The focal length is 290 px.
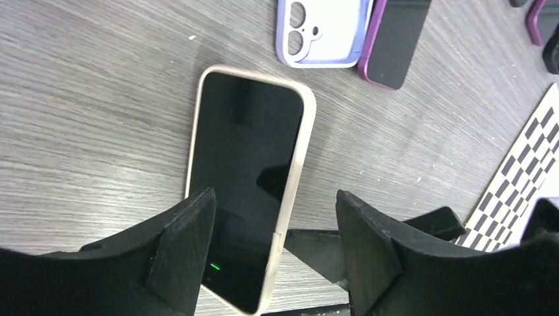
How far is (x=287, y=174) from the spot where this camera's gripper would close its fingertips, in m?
0.013

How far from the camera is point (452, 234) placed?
185mm

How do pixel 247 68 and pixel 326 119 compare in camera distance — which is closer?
pixel 247 68

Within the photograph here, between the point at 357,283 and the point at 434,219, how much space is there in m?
0.120

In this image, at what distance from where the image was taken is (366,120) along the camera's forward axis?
0.269 metres

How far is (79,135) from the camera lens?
0.155m

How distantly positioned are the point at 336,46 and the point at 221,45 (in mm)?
90

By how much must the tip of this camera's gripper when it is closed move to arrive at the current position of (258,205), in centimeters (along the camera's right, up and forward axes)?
(-0.9, -0.8, 0.9)

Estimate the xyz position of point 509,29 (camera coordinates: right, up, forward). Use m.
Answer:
(0.277, 0.156, 0.339)

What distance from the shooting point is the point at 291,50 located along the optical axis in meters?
0.201

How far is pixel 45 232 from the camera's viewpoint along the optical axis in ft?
0.536

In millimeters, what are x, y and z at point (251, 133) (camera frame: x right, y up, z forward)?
(-15, 13, 155)

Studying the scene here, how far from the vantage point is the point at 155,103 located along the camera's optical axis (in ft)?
0.553

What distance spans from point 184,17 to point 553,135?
2.394 feet

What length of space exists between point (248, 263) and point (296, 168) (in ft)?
0.219

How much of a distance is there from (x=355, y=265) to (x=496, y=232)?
67.6 centimetres

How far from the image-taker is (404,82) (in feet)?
0.907

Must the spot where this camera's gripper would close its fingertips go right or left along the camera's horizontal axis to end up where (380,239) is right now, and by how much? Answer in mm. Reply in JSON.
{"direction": "right", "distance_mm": 32}

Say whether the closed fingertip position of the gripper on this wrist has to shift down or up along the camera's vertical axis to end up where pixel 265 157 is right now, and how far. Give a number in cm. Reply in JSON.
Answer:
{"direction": "up", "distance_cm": 1.9}

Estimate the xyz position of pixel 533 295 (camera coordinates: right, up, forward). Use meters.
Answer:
(0.033, -0.018, 0.037)

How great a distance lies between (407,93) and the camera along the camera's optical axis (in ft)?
0.935

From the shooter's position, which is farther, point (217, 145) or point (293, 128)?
point (217, 145)

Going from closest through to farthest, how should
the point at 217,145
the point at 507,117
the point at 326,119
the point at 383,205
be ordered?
the point at 217,145 < the point at 326,119 < the point at 383,205 < the point at 507,117

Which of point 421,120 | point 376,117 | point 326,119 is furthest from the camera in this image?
point 421,120

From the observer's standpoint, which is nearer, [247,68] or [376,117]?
[247,68]

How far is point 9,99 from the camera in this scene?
13.5cm

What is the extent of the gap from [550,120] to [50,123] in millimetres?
730
